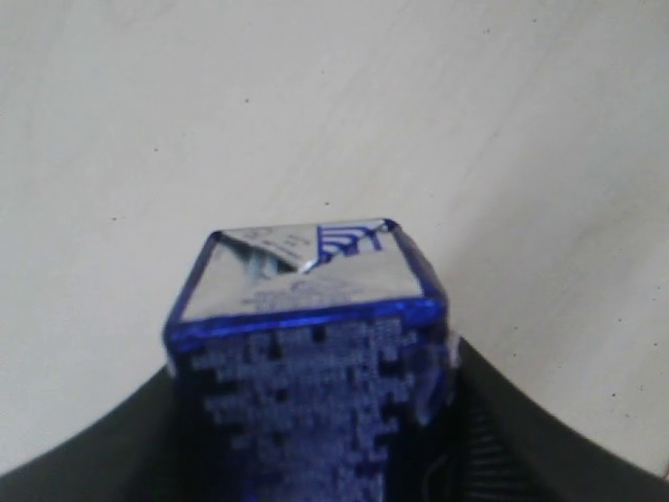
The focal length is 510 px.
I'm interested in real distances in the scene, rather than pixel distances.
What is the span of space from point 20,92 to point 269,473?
14.0cm

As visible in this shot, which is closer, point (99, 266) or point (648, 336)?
point (99, 266)

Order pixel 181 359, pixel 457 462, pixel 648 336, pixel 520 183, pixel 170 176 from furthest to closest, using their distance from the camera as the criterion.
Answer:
pixel 648 336, pixel 520 183, pixel 170 176, pixel 457 462, pixel 181 359

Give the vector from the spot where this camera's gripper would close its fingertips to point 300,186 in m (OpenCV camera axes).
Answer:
(-0.011, -0.047, 0.063)

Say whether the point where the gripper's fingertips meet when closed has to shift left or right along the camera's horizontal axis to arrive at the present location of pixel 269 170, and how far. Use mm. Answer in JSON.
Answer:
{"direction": "left", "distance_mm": 22}

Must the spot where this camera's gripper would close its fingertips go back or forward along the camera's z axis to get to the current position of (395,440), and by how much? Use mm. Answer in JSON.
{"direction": "back", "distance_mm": 40}

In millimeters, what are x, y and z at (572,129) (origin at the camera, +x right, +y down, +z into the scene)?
(90, -37, 195)

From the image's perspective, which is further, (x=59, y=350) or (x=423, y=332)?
(x=59, y=350)

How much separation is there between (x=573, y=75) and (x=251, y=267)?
0.154 meters

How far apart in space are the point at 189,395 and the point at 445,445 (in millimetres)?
51

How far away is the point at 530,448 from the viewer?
0.073 metres

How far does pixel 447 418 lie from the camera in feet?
0.322

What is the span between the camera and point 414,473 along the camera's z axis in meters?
0.084

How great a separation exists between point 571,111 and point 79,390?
0.209 meters

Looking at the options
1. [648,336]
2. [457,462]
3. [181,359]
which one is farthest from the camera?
[648,336]

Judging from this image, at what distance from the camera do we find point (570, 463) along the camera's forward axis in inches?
2.70

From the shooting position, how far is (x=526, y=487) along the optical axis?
6.6 centimetres

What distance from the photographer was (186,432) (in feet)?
0.259

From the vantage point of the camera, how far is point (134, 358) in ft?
0.627

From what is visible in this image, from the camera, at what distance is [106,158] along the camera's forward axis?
0.551 ft

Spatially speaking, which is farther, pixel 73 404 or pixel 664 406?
pixel 664 406

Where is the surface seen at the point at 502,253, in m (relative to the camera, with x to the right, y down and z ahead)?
(0.068, 0.010, 0.207)

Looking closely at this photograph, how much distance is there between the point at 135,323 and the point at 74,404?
0.129ft

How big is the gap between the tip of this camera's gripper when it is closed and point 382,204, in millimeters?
83

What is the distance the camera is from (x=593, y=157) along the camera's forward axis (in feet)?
0.658

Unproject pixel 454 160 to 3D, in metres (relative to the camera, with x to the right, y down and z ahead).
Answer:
(0.045, -0.025, 0.191)

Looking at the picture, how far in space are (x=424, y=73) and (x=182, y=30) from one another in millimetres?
81
